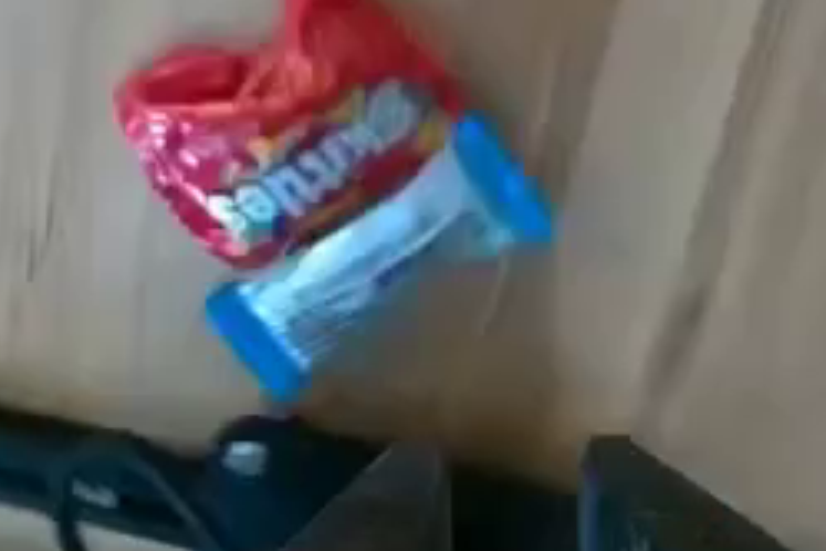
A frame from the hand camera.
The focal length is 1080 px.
Would you mind estimating how wide the red packet seen at column 270, row 147 is?
A) 1.8 in
B) 3.6 in
C) 0.9 in
A
i need the depth for the blue-white wrapper seen at column 369, row 277
A) 4.8 in
B) 10.3 in
B
Estimate depth: the red packet seen at column 270, row 147.
A) 9.9 in
B) 5.3 in
C) 34.6 in
D) 18.5 in
A
Along its longest axis, how long is the red packet seen at column 270, row 147?
A) 5.3 in
B) 9.9 in
C) 1.5 in
D) 2.8 in
D
